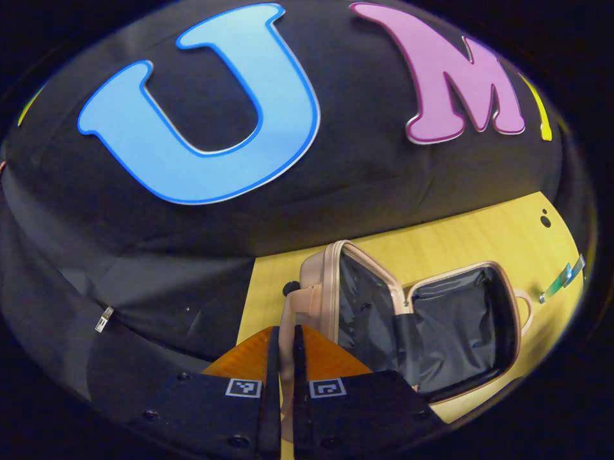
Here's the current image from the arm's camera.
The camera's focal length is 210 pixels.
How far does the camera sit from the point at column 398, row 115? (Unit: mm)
227 mm
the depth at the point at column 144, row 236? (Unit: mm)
349 mm
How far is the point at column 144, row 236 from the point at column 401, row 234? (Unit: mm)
628 mm
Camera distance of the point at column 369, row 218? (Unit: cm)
41.4 cm
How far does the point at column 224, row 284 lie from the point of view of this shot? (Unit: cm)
54.5 cm
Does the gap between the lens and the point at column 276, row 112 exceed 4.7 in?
yes
